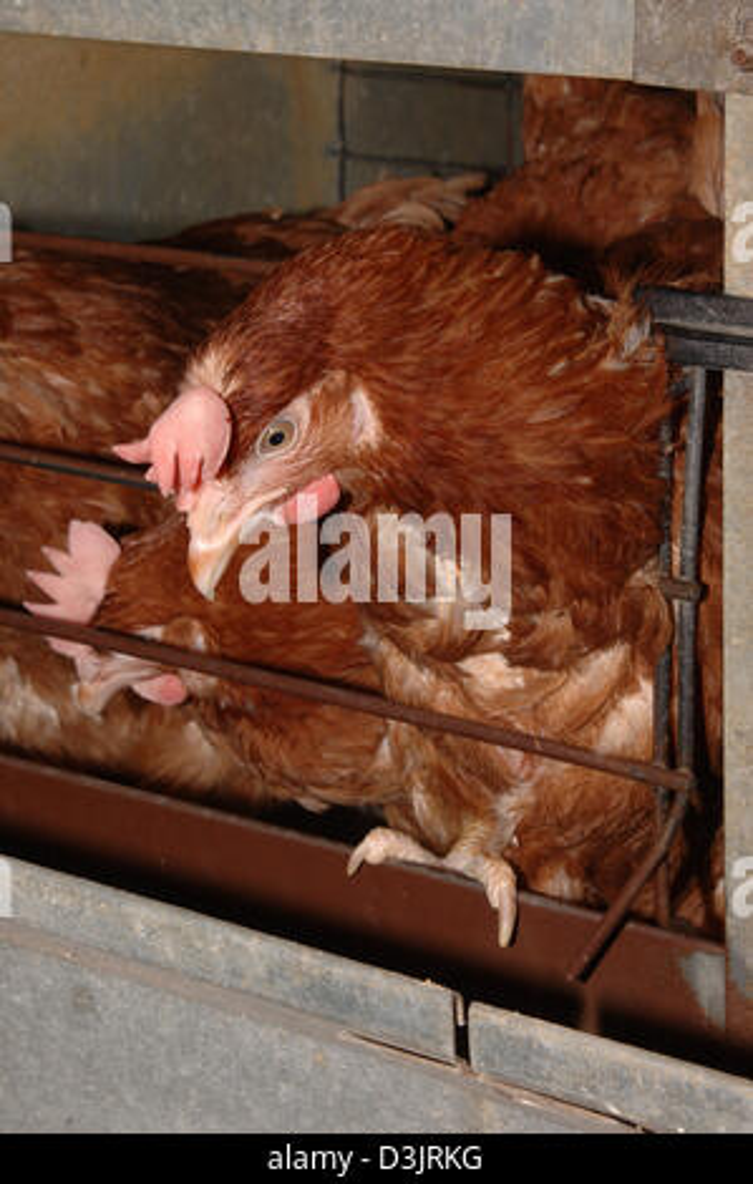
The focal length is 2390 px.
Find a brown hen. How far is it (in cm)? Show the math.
Location: (472, 442)
Edges: (371, 235), (603, 900)
Apparent span = √((603 − 371)² + (900 − 235)²) = 704 px
Actual span ≈ 21.0 cm
Depth = focal length × actual span / apparent span = 2390 × 21.0 / 704 = 71.3 cm
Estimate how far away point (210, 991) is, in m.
0.723
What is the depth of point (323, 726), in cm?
90.4
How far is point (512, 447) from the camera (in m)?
0.708
